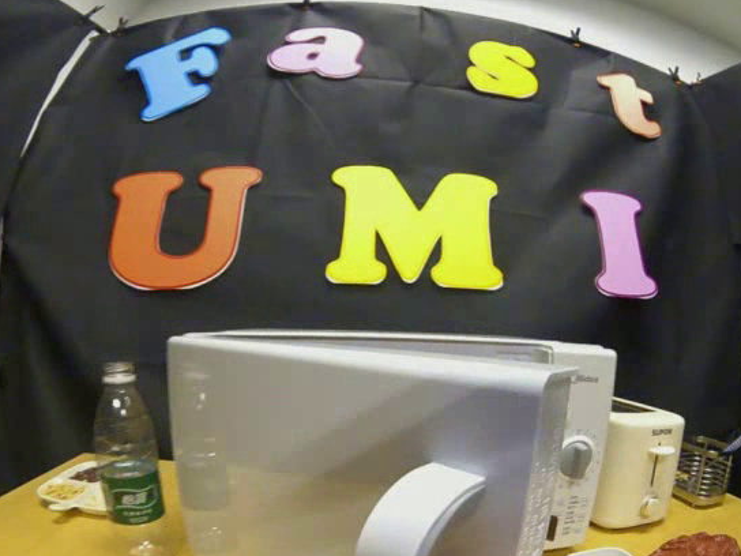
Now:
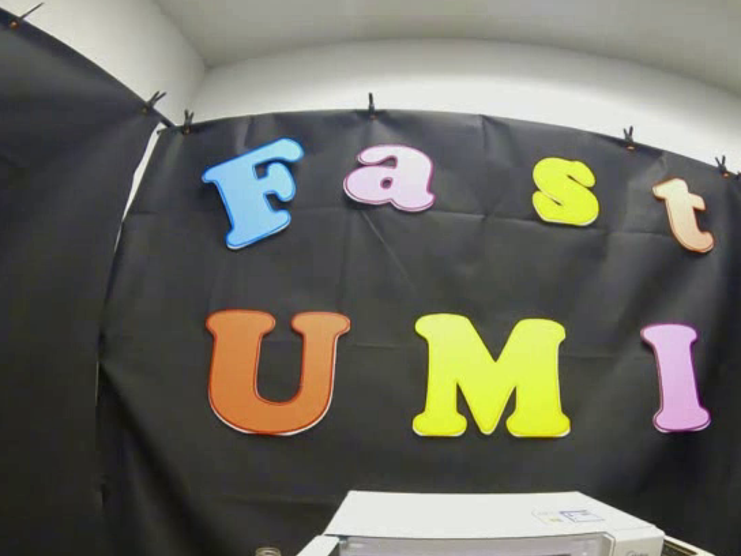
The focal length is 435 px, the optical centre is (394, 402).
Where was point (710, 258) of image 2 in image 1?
[657, 144]
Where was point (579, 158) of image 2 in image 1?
[519, 44]
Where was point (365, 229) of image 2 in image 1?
[286, 95]
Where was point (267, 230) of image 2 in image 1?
[184, 102]
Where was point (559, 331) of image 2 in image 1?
[490, 187]
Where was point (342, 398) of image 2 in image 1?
[249, 247]
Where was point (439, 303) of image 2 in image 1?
[360, 156]
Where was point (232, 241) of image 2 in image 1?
[147, 115]
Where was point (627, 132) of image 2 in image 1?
[573, 32]
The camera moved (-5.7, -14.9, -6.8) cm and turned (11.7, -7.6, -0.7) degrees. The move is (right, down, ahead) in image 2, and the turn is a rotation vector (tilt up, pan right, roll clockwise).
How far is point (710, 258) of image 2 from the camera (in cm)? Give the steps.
In image 1: (657, 144)
Lens distortion: too large to triangulate
Estimated depth: about 89.3 cm
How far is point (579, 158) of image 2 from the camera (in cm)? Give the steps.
In image 1: (519, 44)
Lens distortion: too large to triangulate
Estimated depth: about 94.9 cm
